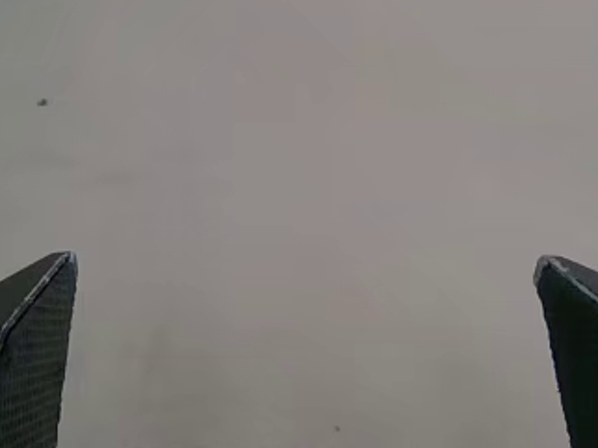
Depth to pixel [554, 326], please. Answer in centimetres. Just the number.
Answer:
10.3
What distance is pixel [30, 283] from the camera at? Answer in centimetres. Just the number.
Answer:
8.9
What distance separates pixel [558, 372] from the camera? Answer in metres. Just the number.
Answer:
0.102
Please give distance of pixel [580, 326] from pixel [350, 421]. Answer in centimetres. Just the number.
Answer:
8.0
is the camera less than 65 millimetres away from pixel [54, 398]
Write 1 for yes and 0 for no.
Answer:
0
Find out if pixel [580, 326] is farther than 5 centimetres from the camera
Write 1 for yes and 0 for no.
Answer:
1
